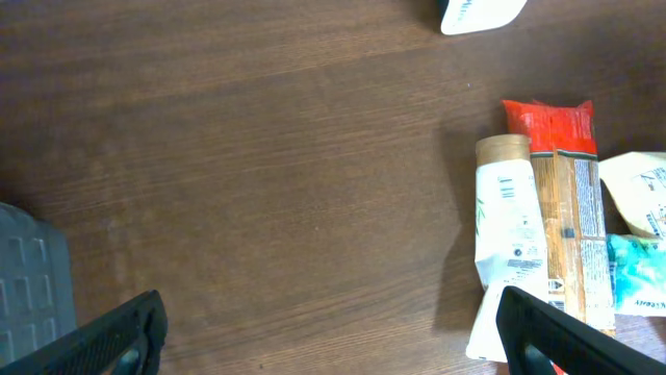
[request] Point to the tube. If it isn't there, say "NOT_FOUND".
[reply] <508, 234>
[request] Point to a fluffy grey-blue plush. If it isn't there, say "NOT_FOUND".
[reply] NOT_FOUND
